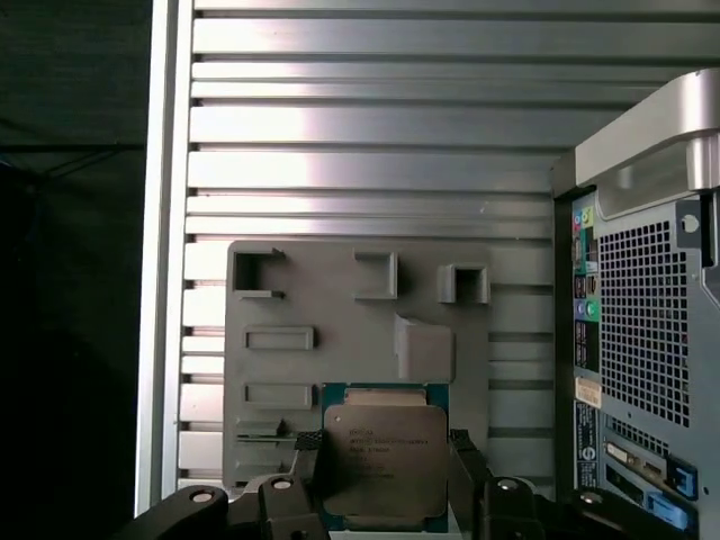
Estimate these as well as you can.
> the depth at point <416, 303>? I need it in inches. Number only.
14.6
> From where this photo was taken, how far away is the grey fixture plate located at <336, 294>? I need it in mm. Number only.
371
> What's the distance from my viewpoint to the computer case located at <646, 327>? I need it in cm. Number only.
26.4
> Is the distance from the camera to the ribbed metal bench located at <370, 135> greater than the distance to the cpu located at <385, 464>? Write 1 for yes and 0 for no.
1
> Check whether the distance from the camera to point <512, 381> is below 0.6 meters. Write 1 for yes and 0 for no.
1
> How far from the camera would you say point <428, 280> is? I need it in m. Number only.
0.372
